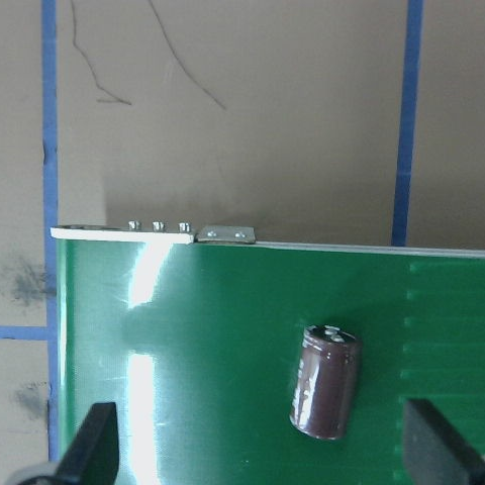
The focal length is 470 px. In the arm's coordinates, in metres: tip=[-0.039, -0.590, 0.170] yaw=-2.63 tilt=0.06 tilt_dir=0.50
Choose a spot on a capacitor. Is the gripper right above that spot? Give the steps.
Capacitor: pixel (330, 359)
Spot straight below the gripper: (253, 326)
Gap right in the image ≈ 0.041 m
Gap up in the image ≈ -0.014 m
Image right, in the arm's axes = (cos(yaw), sin(yaw)) = (cos(-2.63), sin(-2.63)) = (-0.872, -0.490)
Image up, in the arm's axes = (-sin(yaw), cos(yaw)) = (0.490, -0.872)
Move = gap right × image right + gap up × image up = 0.041 × (-0.872, -0.490) + (-0.014) × (0.490, -0.872) = (-0.043, -0.008) m
Target = tip + move = (-0.039, -0.590) + (-0.043, -0.008) = (-0.082, -0.598) m
Distance to move = √((-0.043)² + (-0.008)²) = 0.044 m
Lined up (within 0.02 m)? 0.044 ≥ 0.02, so no
